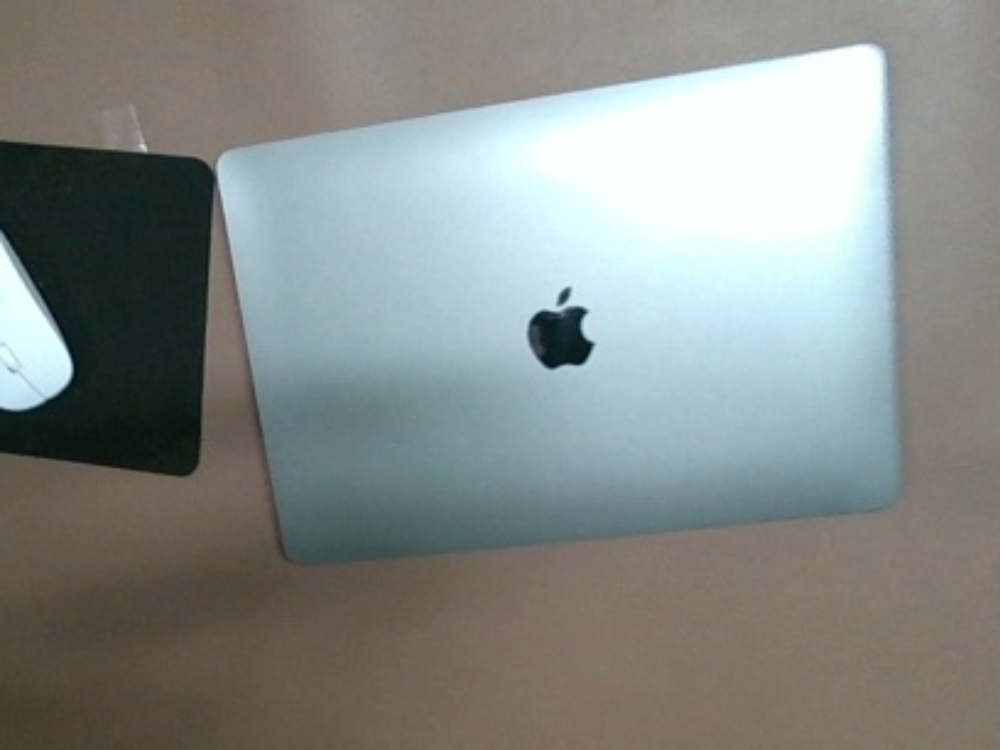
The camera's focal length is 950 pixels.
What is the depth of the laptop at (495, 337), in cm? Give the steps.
Actual size: about 30.4 cm
Edge pixels: (253, 378), (894, 272)
Apparent size = sqrt((894 - 253)^2 + (378 - 272)^2) = 650 px
Distance from the camera = focal length * actual size / apparent size = 950 * 30.4 / 650 = 44.4 cm
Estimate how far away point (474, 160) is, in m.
0.44
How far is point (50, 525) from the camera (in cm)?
51.8
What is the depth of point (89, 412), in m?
0.50
